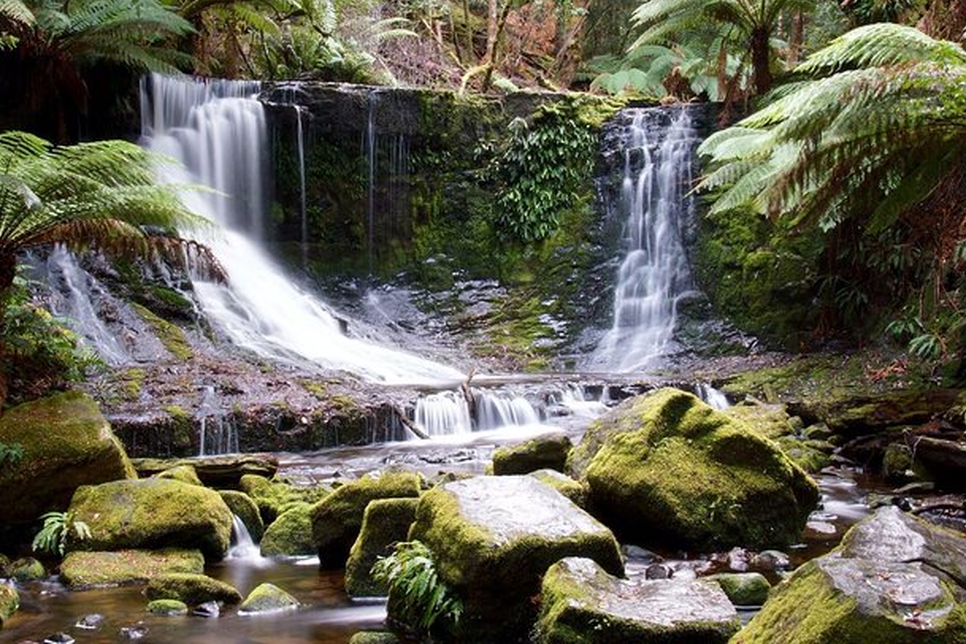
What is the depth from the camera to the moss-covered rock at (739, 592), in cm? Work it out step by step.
Edge pixels: (710, 579), (765, 578)
True size across the view ≈ 23.3 cm
Size in pixels = √((765 - 710)² + (579 - 578)²) = 55 px
Focal length ≈ 860 px
Distance from the camera = focal length · true size / size in pixels = 860 · 23.3 / 55 = 364.3 cm
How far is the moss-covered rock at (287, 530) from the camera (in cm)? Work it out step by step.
Edge pixels: (259, 544), (314, 544)
True size across the view ≈ 29.9 cm
Size in pixels = 314 - 259 = 55 px
Distance from the camera = focal length · true size / size in pixels = 860 · 29.9 / 55 = 467.5 cm
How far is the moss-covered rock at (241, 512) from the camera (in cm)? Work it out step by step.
Edge pixels: (221, 490), (259, 542)
True size across the view ≈ 37.3 cm
Size in pixels = √((259 - 221)² + (542 - 490)²) = 64 px
Distance from the camera = focal length · true size / size in pixels = 860 · 37.3 / 64 = 501.2 cm
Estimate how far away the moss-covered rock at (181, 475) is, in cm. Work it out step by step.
Edge pixels: (152, 475), (203, 485)
True size across the view ≈ 31.4 cm
Size in pixels = √((203 - 152)² + (485 - 475)²) = 52 px
Distance from the camera = focal length · true size / size in pixels = 860 · 31.4 / 52 = 519.3 cm
